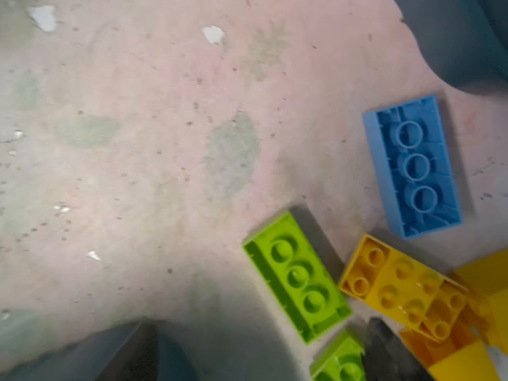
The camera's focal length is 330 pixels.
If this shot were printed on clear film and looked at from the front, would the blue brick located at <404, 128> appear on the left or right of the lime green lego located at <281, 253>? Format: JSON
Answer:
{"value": "right"}
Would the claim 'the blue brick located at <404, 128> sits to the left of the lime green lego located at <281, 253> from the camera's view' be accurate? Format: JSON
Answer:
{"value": "no"}
